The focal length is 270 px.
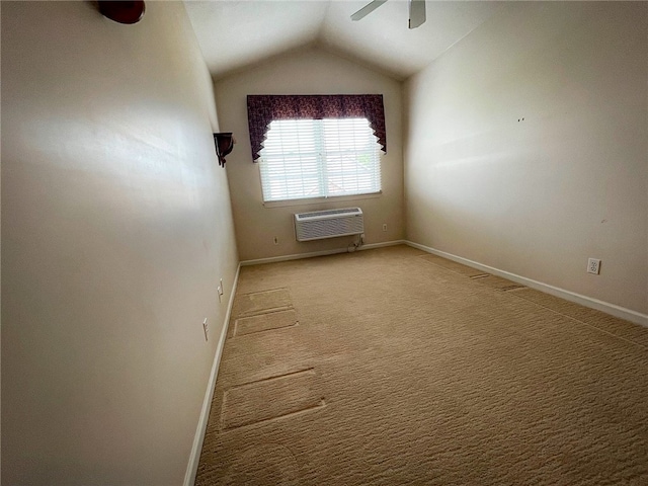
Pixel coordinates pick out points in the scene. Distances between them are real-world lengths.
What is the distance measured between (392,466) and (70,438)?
105 cm

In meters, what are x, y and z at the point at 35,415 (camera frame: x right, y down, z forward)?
(-0.46, 0.27, 0.42)

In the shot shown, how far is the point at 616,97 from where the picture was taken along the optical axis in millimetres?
1787

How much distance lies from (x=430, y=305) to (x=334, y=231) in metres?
2.02

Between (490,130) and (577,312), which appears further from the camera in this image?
(490,130)

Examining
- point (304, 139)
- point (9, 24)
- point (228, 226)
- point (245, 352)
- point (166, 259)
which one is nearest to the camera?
point (9, 24)

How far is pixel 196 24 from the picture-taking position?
2188 millimetres

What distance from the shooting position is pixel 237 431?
48.3 inches

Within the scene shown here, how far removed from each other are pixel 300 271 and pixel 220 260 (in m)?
1.37

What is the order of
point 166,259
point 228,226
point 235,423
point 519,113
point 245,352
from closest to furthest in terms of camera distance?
point 166,259, point 235,423, point 245,352, point 519,113, point 228,226

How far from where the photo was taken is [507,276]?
278 centimetres

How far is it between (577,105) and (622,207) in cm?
81

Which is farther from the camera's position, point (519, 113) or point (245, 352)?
point (519, 113)

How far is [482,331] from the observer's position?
6.13 feet

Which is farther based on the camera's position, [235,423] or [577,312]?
[577,312]

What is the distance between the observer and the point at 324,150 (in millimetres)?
3953

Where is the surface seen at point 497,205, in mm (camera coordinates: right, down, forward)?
(1816, -397, 2795)

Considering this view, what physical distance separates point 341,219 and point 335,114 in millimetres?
1499

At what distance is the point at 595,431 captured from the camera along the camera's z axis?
111 centimetres

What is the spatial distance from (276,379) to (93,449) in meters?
1.08

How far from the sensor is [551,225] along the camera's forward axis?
2.31 metres

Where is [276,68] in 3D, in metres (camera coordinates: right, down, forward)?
(-0.64, -2.36, 3.61)

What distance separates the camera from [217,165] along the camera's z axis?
9.32ft
